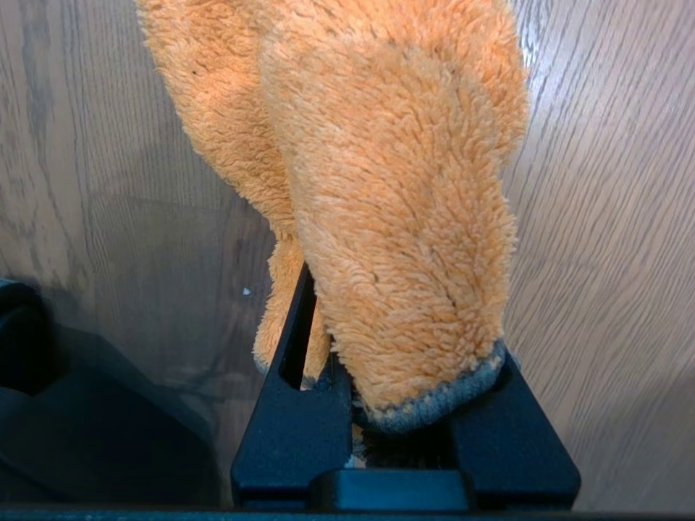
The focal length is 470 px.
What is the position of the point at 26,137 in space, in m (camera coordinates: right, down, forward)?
(-0.275, -0.106, 0.394)

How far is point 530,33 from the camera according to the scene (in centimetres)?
35.7

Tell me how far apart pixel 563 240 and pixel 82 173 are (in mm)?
432

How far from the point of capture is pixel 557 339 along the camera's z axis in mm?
457

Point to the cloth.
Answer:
(396, 216)

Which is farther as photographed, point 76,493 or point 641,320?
point 641,320

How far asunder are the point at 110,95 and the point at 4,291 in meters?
0.196

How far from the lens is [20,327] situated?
16.35 inches

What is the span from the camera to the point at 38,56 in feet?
1.204

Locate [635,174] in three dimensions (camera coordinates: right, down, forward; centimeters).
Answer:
(24.2, -7.3, 39.6)

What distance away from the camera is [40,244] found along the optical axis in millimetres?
438

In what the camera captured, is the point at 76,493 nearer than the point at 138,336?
Yes

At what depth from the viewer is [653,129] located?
383 millimetres

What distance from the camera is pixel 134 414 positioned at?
1.405ft

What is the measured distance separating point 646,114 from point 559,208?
0.317ft

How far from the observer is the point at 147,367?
1.605ft

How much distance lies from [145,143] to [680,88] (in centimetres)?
43.5
